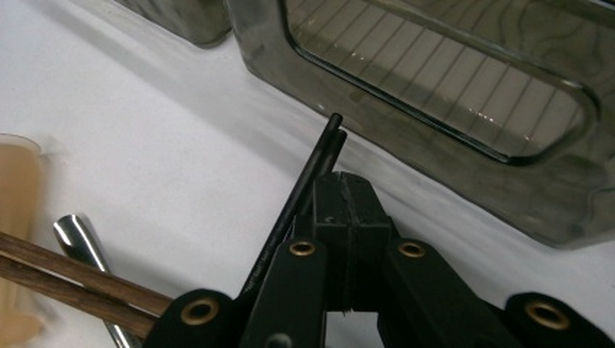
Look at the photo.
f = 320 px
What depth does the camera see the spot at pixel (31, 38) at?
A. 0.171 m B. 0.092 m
A
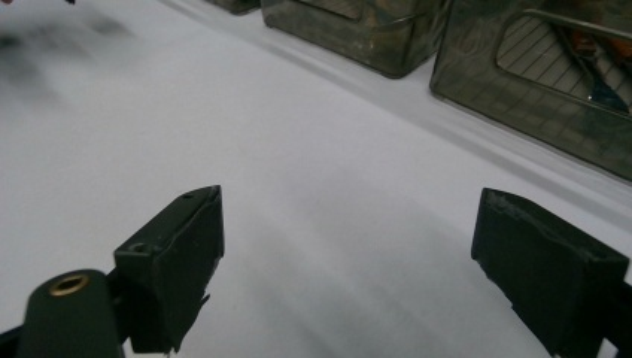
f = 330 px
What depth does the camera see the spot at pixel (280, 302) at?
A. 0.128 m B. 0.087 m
A
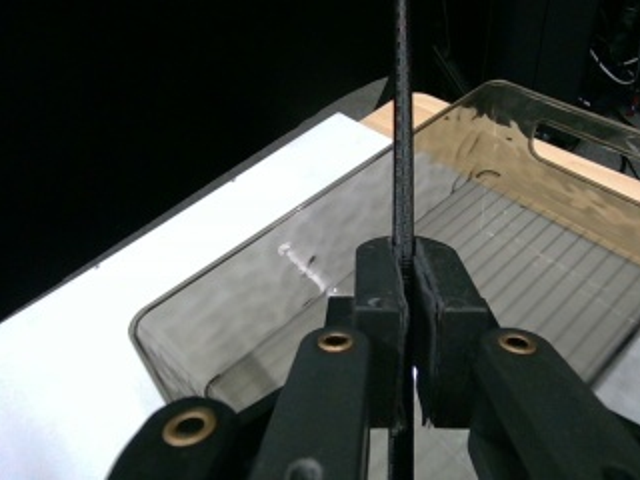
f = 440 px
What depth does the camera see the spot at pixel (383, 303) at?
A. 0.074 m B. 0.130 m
A
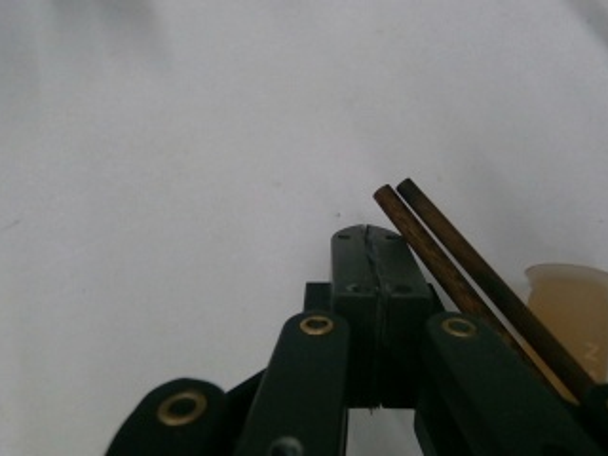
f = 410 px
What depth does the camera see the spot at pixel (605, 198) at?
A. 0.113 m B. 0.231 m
A
